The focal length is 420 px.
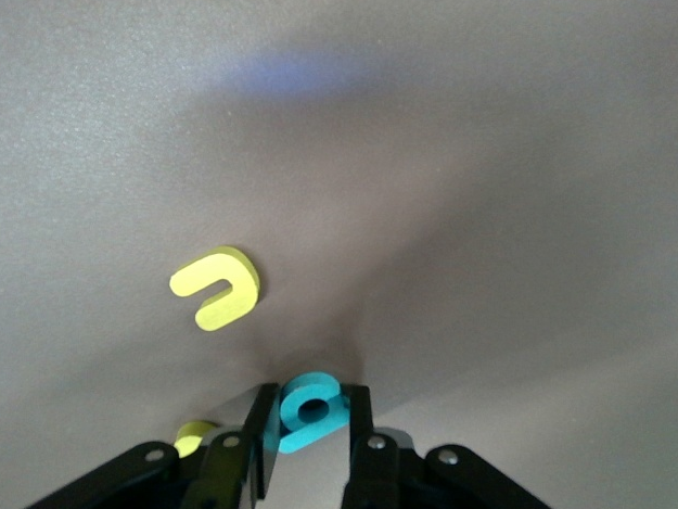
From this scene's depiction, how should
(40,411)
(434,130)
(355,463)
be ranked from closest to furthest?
(355,463) → (434,130) → (40,411)

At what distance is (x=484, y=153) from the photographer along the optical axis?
13.5 centimetres

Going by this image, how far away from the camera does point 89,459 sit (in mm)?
161

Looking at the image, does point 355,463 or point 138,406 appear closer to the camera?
point 355,463

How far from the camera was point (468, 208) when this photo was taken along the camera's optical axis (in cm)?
14.1

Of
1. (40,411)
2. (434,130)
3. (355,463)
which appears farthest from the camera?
(40,411)

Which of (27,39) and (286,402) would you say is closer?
(27,39)

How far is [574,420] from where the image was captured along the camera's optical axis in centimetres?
17.5

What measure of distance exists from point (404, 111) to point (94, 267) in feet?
0.364

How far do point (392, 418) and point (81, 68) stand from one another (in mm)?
158

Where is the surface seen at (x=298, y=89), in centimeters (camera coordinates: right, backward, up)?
(-1.2, -12.5, 4.9)

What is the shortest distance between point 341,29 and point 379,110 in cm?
2.5

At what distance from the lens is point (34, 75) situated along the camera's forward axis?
0.388ft

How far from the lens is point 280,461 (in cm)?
16.9

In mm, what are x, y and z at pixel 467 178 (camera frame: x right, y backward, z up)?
(42, -138, 25)

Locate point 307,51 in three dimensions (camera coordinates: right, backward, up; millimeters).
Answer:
(-9, -122, 59)

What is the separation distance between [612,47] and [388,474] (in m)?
0.141

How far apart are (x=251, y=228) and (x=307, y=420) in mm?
73

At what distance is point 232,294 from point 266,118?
0.183 ft

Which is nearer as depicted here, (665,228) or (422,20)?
(422,20)

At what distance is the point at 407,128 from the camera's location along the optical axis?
13.1 cm

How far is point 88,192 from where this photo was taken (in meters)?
0.129

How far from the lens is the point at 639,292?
157 millimetres
